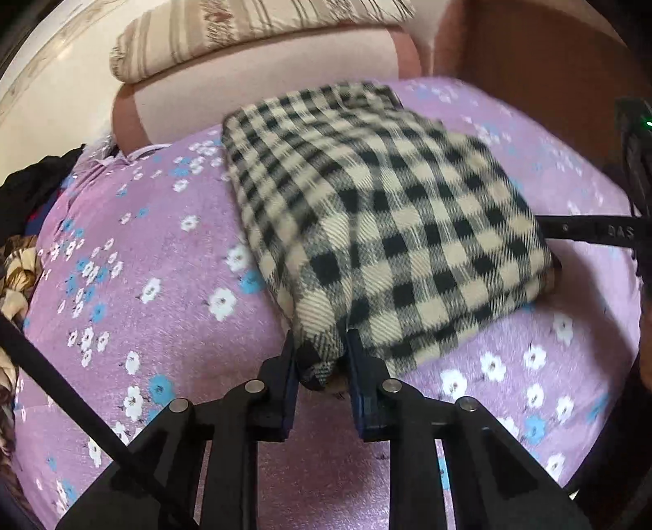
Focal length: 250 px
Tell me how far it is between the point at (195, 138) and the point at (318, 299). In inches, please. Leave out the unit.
18.0
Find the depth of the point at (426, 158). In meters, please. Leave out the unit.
0.159
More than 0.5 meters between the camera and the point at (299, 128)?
no
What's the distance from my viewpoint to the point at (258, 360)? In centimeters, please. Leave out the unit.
15.0
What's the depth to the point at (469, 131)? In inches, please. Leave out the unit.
11.9
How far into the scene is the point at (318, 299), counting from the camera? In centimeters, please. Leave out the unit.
11.3
